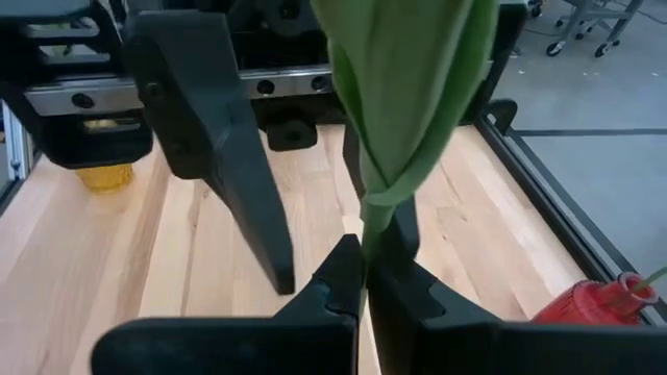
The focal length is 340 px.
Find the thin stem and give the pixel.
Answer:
(367,221)

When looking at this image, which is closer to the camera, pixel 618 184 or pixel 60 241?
pixel 60 241

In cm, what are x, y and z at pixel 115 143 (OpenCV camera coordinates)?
(-9.0, -1.9, 13.7)

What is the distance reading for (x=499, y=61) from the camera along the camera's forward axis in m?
0.14

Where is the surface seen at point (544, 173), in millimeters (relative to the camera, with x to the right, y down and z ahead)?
(1220, -93, 1952)

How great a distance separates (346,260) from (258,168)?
3.2 cm

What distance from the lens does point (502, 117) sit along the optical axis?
661 millimetres

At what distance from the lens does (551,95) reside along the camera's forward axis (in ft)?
8.66

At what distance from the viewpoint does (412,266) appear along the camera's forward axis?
0.08 metres

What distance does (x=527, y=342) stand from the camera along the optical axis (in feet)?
0.12

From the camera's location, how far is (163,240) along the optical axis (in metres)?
0.41

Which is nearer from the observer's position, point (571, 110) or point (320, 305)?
point (320, 305)

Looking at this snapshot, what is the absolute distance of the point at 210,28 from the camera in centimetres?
9.6

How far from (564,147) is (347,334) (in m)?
2.60

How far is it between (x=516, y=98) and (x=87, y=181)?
109.74 inches

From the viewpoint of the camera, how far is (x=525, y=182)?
0.53m

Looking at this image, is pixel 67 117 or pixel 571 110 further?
pixel 571 110

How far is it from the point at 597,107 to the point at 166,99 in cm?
325.9
